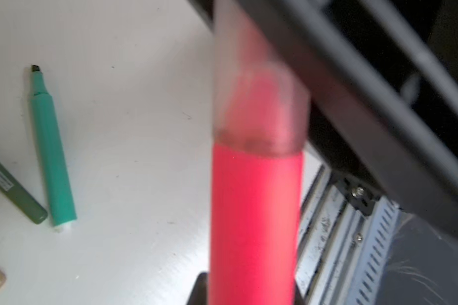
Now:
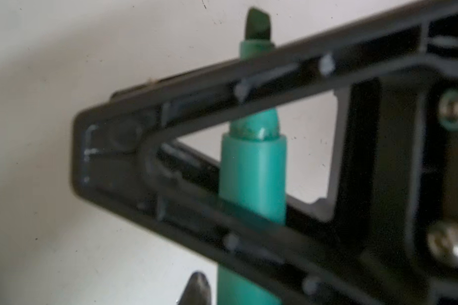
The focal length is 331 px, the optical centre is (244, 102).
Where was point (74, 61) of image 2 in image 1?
out of view
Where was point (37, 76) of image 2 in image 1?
out of view
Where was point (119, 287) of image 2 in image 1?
[91, 148]
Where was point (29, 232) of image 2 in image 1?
[15, 109]
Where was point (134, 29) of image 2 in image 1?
out of view
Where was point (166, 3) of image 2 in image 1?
out of view
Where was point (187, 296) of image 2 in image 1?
on the gripper
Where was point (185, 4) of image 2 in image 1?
out of view
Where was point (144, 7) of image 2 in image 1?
out of view
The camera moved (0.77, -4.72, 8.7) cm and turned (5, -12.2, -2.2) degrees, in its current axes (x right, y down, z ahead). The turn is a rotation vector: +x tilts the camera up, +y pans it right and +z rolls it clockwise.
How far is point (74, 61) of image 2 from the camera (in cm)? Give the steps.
Match in image 1: out of view, so can't triangulate
Depth: about 23.8 cm
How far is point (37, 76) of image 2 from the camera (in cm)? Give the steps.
Match in image 1: out of view, so can't triangulate
Depth: about 22.5 cm
